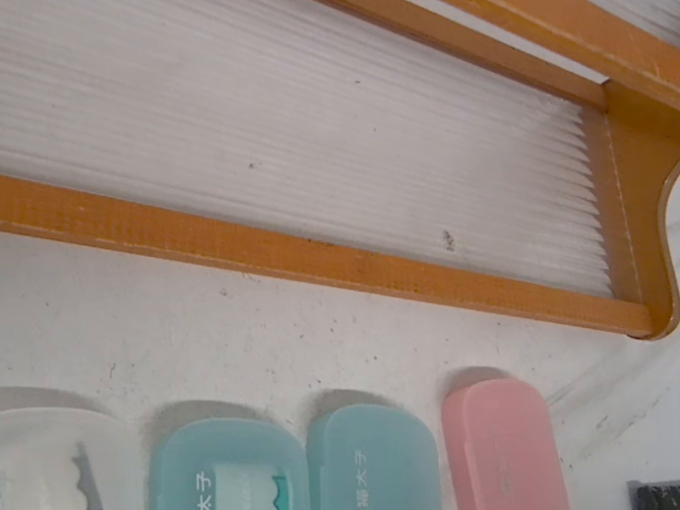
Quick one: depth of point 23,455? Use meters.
0.236
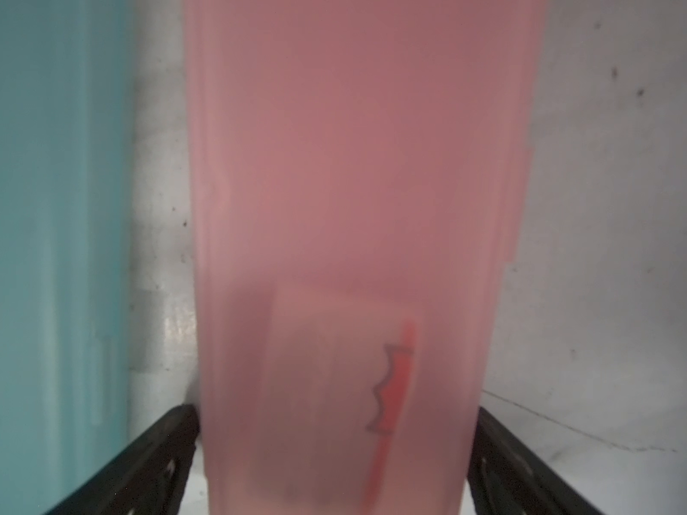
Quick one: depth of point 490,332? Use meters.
0.092
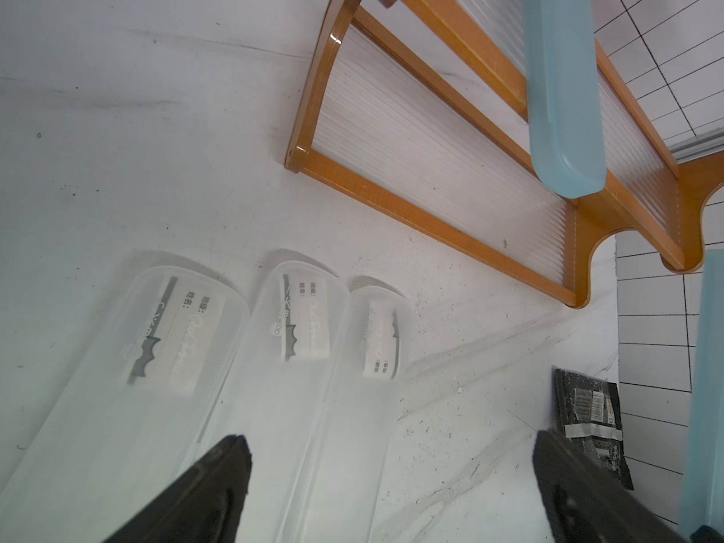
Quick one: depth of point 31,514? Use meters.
0.178
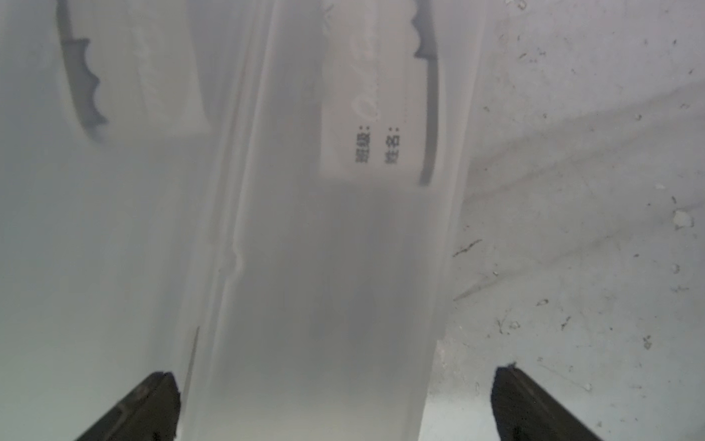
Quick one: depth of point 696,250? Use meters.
0.143
